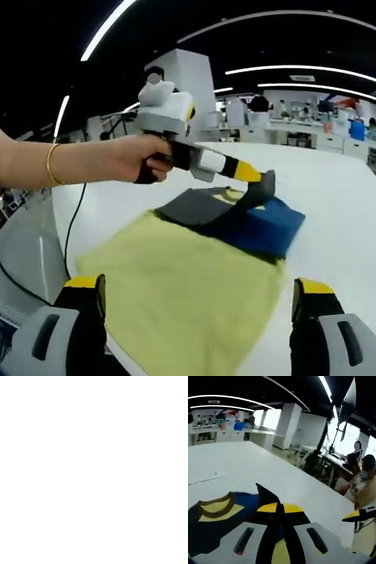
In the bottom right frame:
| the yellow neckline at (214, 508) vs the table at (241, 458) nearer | the yellow neckline |
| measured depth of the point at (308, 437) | 164.1 in |
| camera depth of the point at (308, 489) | 15.1 in |
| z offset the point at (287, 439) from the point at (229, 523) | 149.7 in |
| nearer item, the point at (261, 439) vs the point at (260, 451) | the point at (260, 451) |
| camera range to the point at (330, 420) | 20.0 in |
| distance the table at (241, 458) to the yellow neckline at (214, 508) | 14.8 in |
